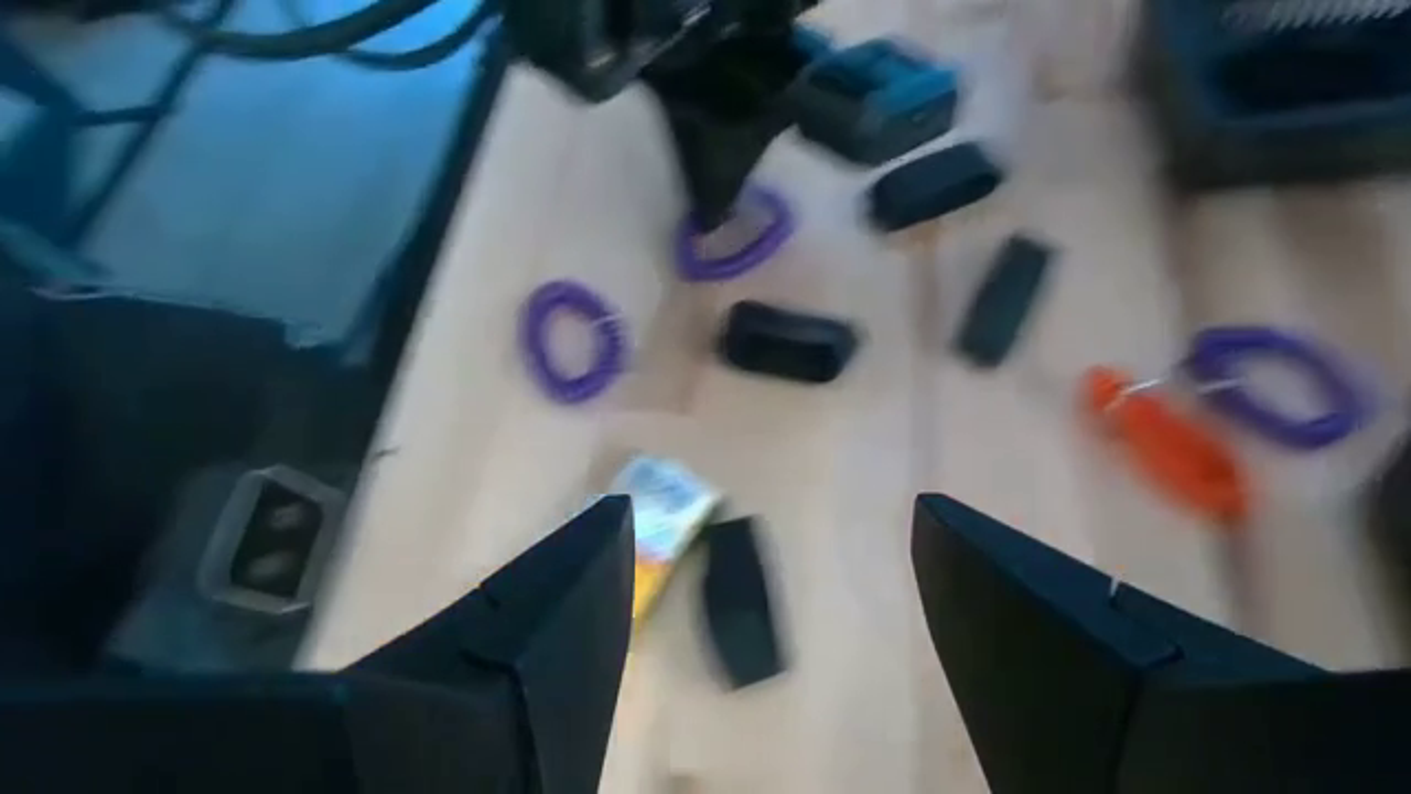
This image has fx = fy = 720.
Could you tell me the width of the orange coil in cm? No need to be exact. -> 2
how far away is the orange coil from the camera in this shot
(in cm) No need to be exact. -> 25
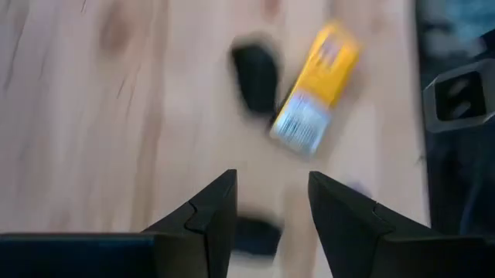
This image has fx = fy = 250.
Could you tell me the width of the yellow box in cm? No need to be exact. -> 4
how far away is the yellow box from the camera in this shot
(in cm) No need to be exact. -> 17
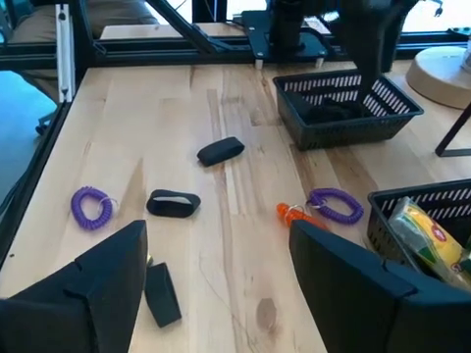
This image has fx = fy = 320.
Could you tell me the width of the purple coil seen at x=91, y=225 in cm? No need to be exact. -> 4
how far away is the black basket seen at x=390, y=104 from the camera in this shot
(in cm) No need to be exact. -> 42
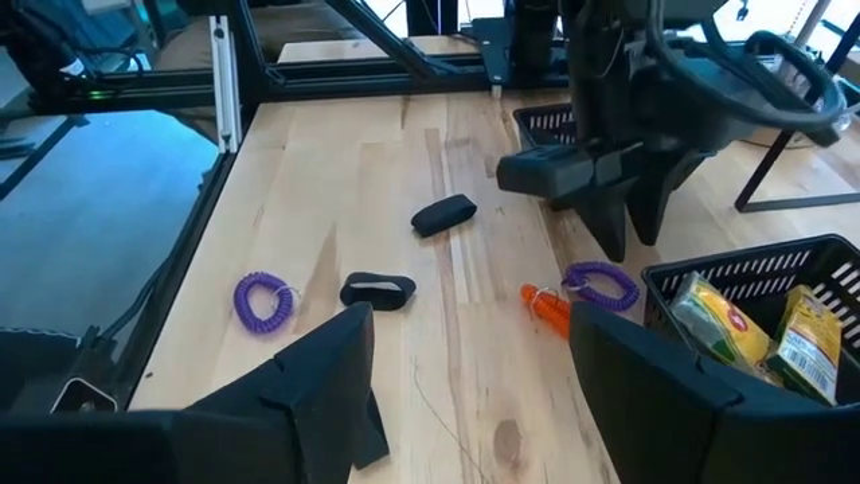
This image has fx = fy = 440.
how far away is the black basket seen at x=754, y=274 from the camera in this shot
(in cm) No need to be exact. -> 31
